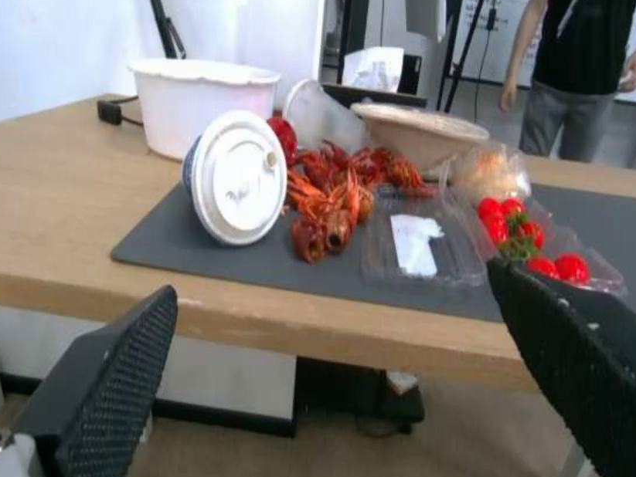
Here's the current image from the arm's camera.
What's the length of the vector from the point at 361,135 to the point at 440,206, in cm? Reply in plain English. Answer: The 3D distance between the point at 361,135 and the point at 440,206 comes to 15.8 centimeters.
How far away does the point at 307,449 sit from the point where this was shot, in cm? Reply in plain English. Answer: Along the camera's viewing axis, the point at 307,449 is 111.3 centimeters out.
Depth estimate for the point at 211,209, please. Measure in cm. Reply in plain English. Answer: The distance between the lens and the point at 211,209 is 30.3 centimeters.
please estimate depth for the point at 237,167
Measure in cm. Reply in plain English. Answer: The estimated depth of the point at 237,167 from the camera is 31.1 centimeters.
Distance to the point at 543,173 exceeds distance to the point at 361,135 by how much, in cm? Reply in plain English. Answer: The depth offset of the point at 543,173 relative to the point at 361,135 is 15.7 centimeters.
